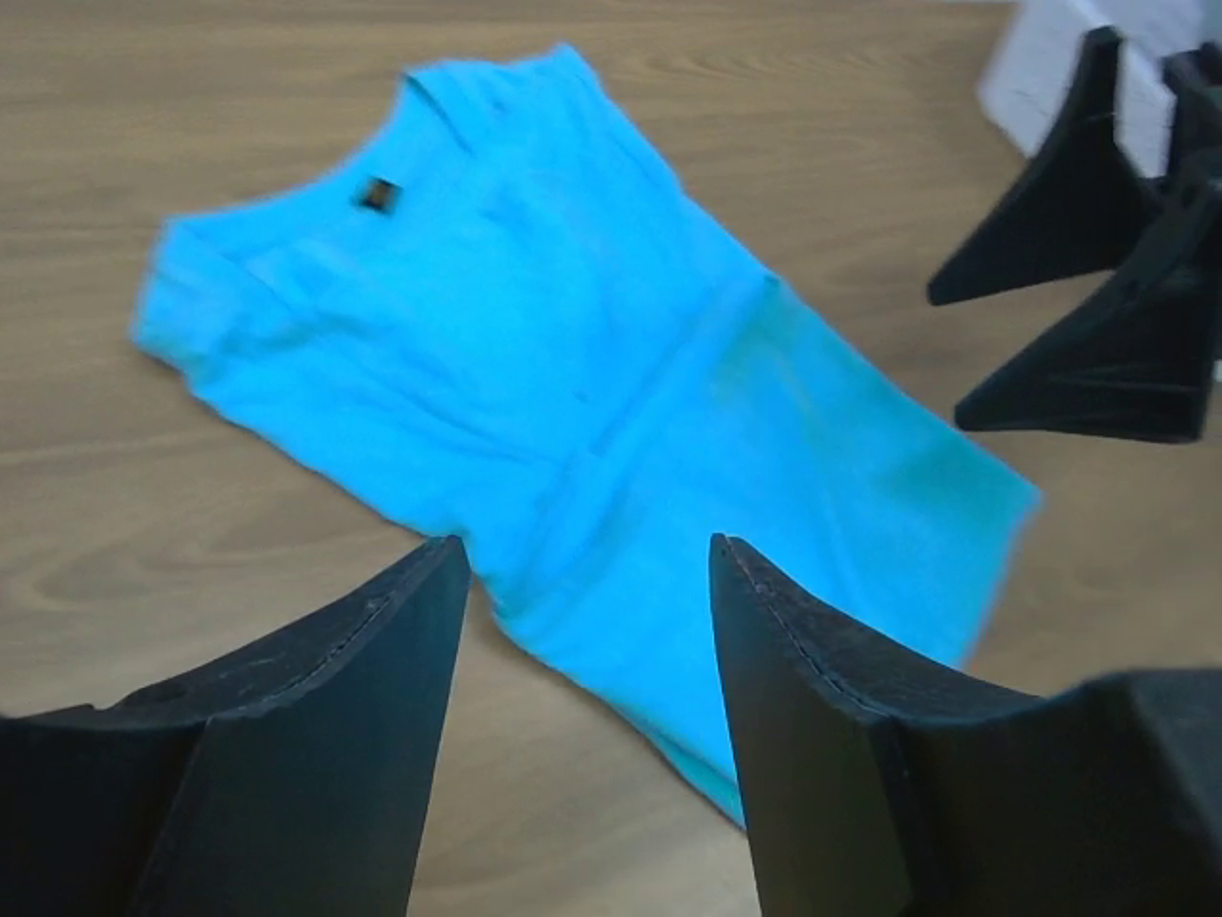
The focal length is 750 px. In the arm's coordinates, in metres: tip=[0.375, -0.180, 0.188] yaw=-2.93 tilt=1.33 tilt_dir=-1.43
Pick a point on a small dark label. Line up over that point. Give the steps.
Small dark label: at (379, 195)
Going straight down, the gripper lands at: (475, 682)
Gap right in the image ≈ -0.067 m
Gap up in the image ≈ 0.226 m
Image right, in the arm's axes = (cos(yaw), sin(yaw)) = (cos(-2.93), sin(-2.93)) = (-0.978, -0.210)
Image up, in the arm's axes = (-sin(yaw), cos(yaw)) = (0.210, -0.978)
Move = gap right · image right + gap up · image up = -0.067 · (-0.978, -0.210) + 0.226 · (0.210, -0.978) = (0.113, -0.207) m
Goal = tip + move = (0.375, -0.180) + (0.113, -0.207) = (0.488, -0.387) m
Distance to move = √(0.113² + (-0.207)²) = 0.236 m
Lined up before moving (within 0.02 m)? 0.236 ≥ 0.02, so no
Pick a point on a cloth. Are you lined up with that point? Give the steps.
Cloth: at (493, 325)
Going straight down, the gripper lands at: (475, 682)
Gap right in the image ≈ -0.006 m, after correcting for the viewing angle (in raw pixels, the point is right of the landing spot)
Gap up in the image ≈ 0.164 m
Image right, in the arm's axes = (cos(yaw), sin(yaw)) = (cos(-2.93), sin(-2.93)) = (-0.978, -0.210)
Image up, in the arm's axes = (-sin(yaw), cos(yaw)) = (0.210, -0.978)
Move = gap right · image right + gap up · image up = -0.006 · (-0.978, -0.210) + 0.164 · (0.210, -0.978) = (0.040, -0.159) m
Goal = tip + move = (0.375, -0.180) + (0.040, -0.159) = (0.415, -0.339) m
Distance to move = √(0.040² + (-0.159)²) = 0.164 m
Lined up (within 0.02 m)? 0.164 ≥ 0.02, so no
